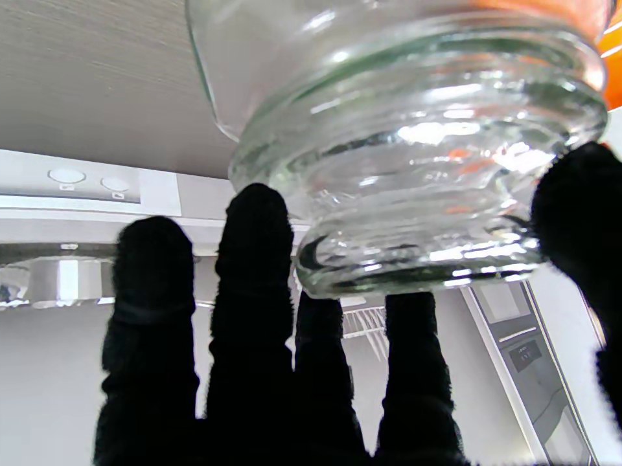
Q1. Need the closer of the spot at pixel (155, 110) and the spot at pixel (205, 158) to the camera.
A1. The spot at pixel (155, 110).

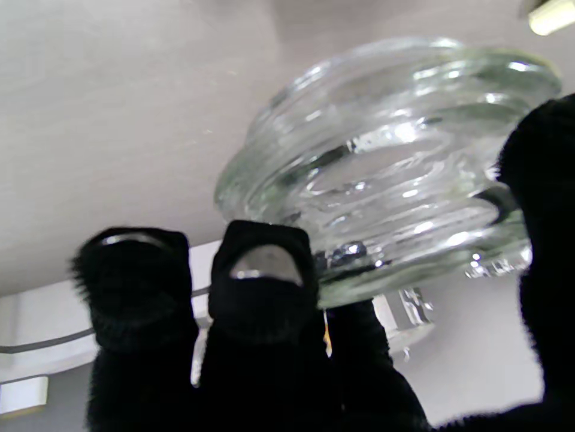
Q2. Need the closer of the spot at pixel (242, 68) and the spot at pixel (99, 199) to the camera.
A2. The spot at pixel (242, 68).

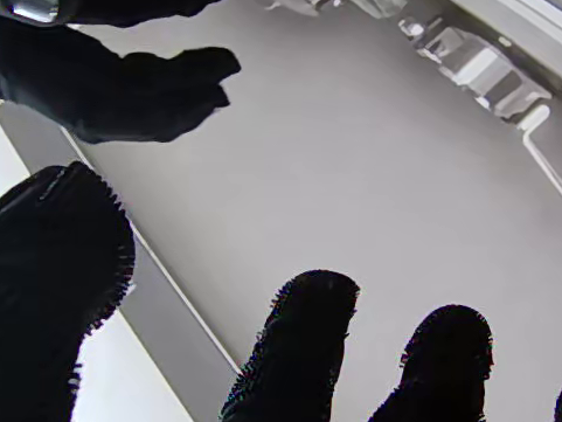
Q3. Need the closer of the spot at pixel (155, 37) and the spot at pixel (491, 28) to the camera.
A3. The spot at pixel (491, 28).

